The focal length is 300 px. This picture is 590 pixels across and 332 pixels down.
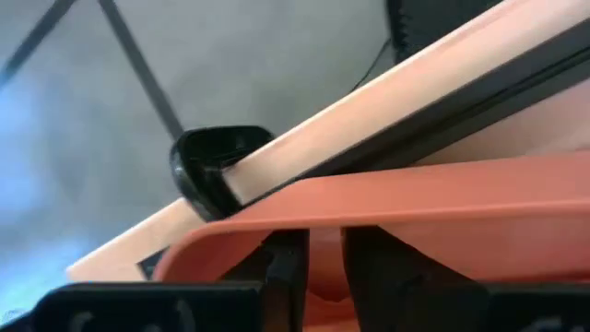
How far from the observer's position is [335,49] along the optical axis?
940 mm

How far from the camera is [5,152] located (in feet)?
5.221

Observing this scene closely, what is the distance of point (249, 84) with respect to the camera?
105.6cm

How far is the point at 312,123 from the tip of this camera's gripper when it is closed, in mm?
68

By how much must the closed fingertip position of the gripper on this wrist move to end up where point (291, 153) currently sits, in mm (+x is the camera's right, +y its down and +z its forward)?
(-13, -27, 54)

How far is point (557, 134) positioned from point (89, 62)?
5.283 feet

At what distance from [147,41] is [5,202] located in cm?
134.7

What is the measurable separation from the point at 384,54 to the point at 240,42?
498 mm

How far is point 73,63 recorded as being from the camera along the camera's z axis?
1.325 metres

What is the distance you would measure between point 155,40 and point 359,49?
79.7 cm

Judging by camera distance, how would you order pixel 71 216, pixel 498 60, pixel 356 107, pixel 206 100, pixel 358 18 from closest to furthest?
pixel 498 60
pixel 356 107
pixel 358 18
pixel 206 100
pixel 71 216

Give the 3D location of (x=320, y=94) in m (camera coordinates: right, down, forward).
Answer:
(0.074, -0.243, 0.977)

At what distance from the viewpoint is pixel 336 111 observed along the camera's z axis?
0.157 metres

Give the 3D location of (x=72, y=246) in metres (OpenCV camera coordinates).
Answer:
(-1.158, 0.401, 1.518)

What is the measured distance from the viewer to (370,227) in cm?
8.6

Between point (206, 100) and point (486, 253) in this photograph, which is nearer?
point (486, 253)

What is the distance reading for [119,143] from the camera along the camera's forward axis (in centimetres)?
130.7

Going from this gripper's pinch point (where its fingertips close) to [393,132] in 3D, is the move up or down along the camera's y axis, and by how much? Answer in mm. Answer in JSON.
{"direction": "up", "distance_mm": 36}

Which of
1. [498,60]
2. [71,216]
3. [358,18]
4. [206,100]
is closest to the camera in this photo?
[498,60]

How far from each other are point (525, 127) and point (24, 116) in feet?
6.656

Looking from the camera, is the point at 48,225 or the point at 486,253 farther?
the point at 48,225

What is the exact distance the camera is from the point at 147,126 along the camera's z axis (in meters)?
1.240

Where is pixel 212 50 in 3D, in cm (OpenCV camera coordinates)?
(-31.0, -43.2, 108.4)

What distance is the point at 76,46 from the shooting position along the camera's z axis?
1302 mm

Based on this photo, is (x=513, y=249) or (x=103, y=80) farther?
(x=103, y=80)

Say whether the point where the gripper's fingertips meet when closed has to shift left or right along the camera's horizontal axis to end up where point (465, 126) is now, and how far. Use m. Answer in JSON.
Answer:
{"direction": "right", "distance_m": 0.064}

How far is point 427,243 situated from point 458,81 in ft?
0.236
